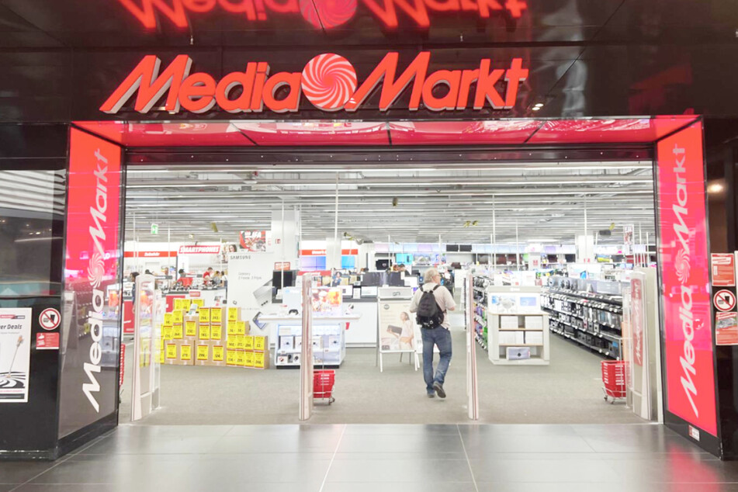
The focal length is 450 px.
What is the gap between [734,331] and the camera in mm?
3779

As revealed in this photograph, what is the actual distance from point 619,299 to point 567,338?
10.5 ft

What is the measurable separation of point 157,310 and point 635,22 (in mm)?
5765

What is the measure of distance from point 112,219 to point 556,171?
30.1 ft

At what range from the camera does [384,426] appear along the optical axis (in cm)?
462

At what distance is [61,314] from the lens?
153 inches

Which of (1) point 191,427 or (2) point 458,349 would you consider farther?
(2) point 458,349

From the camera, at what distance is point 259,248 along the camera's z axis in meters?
11.6

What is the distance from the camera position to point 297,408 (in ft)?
17.9

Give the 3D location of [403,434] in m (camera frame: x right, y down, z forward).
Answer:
(0.33, 1.82, 4.37)

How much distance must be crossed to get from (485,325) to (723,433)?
18.8 ft

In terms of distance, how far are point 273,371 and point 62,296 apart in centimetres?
421

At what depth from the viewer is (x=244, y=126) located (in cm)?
418

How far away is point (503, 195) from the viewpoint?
1291 centimetres

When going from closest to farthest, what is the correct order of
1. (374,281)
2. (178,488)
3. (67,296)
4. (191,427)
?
(178,488) < (67,296) < (191,427) < (374,281)

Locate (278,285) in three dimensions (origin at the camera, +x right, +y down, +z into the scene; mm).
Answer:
(-1986, 857, 9891)

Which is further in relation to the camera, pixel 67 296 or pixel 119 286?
pixel 119 286

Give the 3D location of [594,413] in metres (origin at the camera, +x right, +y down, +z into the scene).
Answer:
(2.56, 1.90, 5.14)

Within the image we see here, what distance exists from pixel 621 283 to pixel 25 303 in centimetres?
902

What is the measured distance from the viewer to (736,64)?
381 centimetres

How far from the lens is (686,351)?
13.6 ft

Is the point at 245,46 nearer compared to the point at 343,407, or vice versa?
the point at 245,46

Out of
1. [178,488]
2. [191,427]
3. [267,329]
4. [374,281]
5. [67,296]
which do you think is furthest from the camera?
[374,281]
